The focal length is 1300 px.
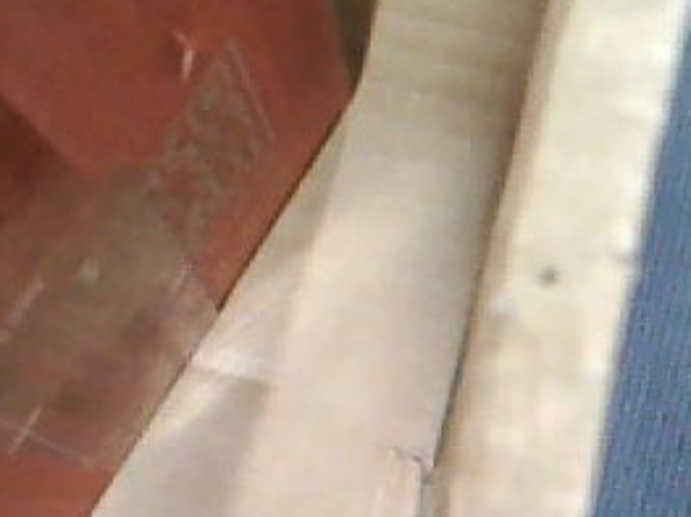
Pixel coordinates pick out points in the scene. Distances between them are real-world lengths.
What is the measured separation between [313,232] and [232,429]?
1.85 inches

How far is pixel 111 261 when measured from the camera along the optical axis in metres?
0.21

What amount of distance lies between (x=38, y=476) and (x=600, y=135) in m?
0.17

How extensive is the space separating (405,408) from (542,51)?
0.18m

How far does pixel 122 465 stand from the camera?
273 mm

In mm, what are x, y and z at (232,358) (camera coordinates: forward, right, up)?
(279, -24, -22)

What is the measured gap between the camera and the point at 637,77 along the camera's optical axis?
0.08 meters

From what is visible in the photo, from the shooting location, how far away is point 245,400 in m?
0.28

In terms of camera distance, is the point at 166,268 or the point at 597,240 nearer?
the point at 597,240

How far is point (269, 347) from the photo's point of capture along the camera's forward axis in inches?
11.02

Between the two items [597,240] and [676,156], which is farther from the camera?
[676,156]

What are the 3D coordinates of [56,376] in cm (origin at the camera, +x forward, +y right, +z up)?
(21.6, -4.8, -2.0)

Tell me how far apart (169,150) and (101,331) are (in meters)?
0.04

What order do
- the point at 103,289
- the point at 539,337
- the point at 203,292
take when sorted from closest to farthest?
the point at 539,337
the point at 103,289
the point at 203,292

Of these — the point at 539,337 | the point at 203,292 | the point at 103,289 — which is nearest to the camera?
the point at 539,337

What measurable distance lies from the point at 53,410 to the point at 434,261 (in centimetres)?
9.7

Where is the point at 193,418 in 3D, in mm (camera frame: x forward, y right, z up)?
(276, -32, -34)

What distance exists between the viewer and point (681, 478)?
0.922 ft

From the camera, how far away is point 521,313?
0.259ft

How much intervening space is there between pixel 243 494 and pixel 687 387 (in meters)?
0.10

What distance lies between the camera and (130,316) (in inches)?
9.13

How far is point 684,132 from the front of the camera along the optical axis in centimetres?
29.9

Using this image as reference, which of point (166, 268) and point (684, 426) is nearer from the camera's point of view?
point (166, 268)
